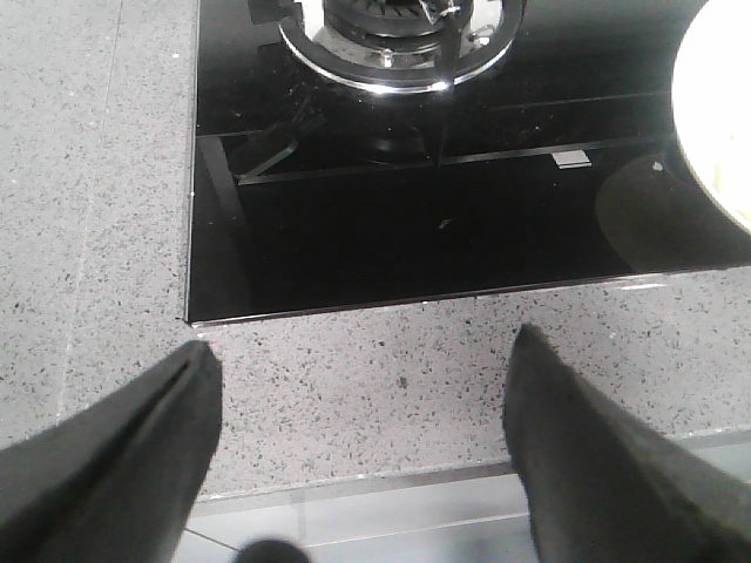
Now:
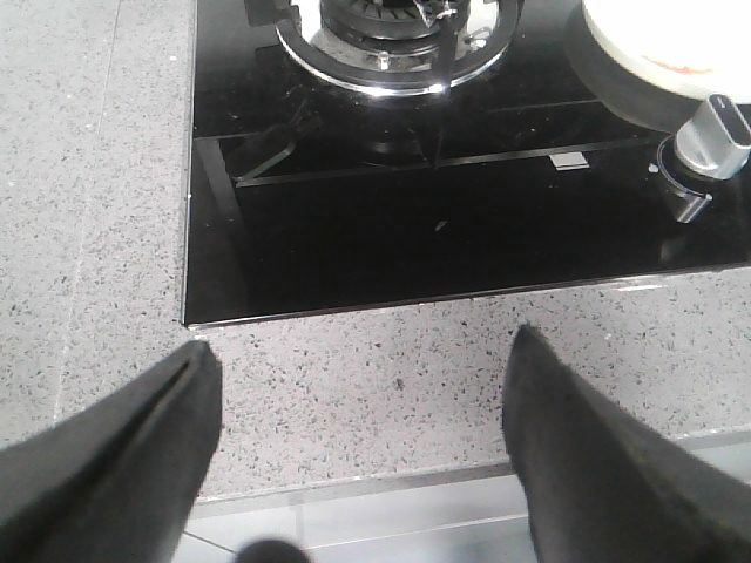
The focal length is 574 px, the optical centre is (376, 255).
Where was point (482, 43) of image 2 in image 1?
[486, 41]
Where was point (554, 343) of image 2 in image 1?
[558, 341]
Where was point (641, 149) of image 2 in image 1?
[645, 147]
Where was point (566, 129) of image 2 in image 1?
[570, 127]
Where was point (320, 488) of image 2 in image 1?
[324, 486]
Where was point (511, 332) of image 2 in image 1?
[514, 330]
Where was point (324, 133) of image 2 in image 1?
[327, 130]
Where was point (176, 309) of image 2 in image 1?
[179, 306]
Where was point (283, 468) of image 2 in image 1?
[287, 466]
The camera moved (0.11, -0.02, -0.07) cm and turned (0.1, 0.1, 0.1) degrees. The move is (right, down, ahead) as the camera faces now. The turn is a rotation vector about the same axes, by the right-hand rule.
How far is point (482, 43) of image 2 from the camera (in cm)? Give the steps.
Match in image 1: (486, 41)
Lens distortion: small
With the camera's turn undone = (486, 41) rotated by (-0.1, -0.1, -0.1) degrees = (485, 42)
Parallax in x = 485 - 482 = 3 px, too small to triangulate
Estimated depth ~ 41.0 cm
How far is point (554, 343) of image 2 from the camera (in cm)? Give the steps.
Match in image 1: (558, 341)
Lens distortion: small
With the camera's turn undone = (558, 341) rotated by (-0.1, -0.1, -0.1) degrees = (557, 342)
Parallax in x = 557 - 554 = 3 px, too small to triangulate
Estimated depth ~ 30.4 cm
